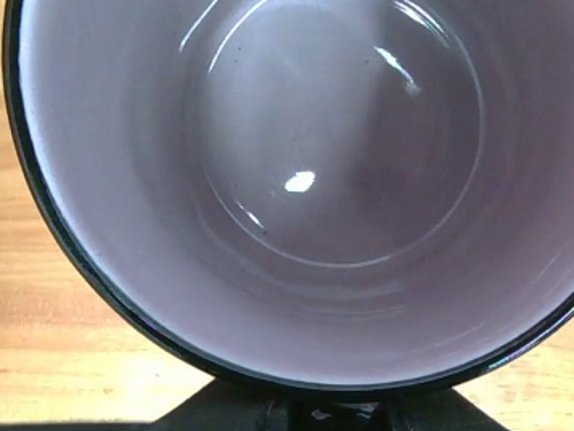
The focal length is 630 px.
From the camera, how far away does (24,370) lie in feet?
0.620

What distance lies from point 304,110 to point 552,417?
0.423 ft

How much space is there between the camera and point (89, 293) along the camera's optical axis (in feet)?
0.619

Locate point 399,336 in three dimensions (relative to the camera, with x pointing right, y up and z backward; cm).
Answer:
(1.8, -2.0, -10.1)

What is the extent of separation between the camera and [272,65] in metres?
0.138

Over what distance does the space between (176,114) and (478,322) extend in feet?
0.235

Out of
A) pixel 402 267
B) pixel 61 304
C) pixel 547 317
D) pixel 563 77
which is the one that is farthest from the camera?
pixel 61 304

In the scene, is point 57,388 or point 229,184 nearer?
point 229,184

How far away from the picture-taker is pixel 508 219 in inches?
4.48

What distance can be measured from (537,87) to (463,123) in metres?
0.022

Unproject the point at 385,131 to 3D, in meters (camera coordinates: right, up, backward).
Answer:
(0.022, 0.019, -0.139)

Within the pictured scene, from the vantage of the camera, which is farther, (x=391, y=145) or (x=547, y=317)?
(x=391, y=145)

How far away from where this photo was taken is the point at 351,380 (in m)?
0.089

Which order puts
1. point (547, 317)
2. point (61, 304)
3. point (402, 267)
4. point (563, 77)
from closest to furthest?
point (547, 317) → point (563, 77) → point (402, 267) → point (61, 304)

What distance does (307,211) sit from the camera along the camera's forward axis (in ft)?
0.454

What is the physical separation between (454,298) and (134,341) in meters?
0.114

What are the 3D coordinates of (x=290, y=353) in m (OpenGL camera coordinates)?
(0.001, -0.022, -0.098)

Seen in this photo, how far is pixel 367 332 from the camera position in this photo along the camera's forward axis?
0.107m

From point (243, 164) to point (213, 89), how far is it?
0.017m

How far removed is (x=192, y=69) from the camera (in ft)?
0.431

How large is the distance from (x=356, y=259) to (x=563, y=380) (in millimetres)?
100

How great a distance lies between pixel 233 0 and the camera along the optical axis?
13.1 cm

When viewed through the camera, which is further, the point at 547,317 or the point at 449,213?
the point at 449,213
